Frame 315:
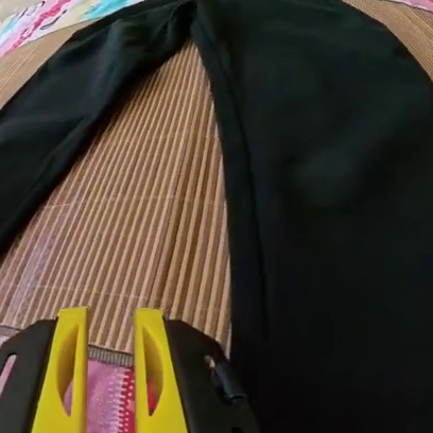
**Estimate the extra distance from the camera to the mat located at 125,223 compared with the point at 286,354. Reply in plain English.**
Along the optical axis, the mat located at 125,223 is offset behind the point at 286,354 by 3.1 inches.

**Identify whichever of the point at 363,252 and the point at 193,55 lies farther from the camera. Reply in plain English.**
Of the point at 363,252 and the point at 193,55, the one sitting further away is the point at 193,55.

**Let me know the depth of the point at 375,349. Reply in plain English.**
The depth of the point at 375,349 is 6.8 inches.

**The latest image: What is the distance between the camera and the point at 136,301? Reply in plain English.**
The range from the camera to the point at 136,301 is 7.9 inches.

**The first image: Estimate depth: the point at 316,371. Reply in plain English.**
The z-distance from the camera to the point at 316,371 is 6.5 inches.

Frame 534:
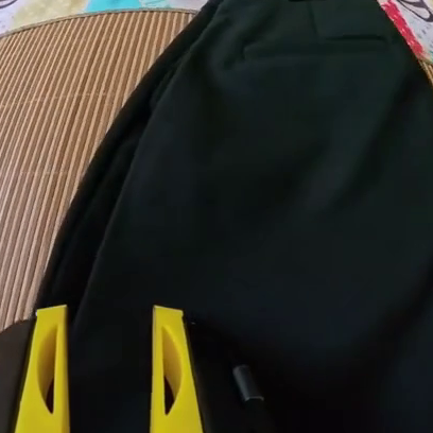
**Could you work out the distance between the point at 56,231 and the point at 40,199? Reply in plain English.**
The vector from the point at 56,231 to the point at 40,199 has a length of 1.5 inches.

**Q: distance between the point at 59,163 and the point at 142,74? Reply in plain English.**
A string stretched from the point at 59,163 to the point at 142,74 would measure 4.6 inches.

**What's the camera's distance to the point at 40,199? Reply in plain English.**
The estimated depth of the point at 40,199 from the camera is 9.0 inches.

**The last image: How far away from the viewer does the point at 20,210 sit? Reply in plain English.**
The z-distance from the camera to the point at 20,210 is 8.8 inches.

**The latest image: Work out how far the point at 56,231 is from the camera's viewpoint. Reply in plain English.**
The distance between the lens and the point at 56,231 is 8.4 inches.

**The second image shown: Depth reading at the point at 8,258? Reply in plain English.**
Seen from the camera, the point at 8,258 lies at a depth of 8.1 inches.

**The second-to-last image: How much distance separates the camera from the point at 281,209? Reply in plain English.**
Seen from the camera, the point at 281,209 lies at a depth of 9.4 inches.

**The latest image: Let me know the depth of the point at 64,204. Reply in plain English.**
Looking through the camera, the point at 64,204 is about 8.8 inches away.

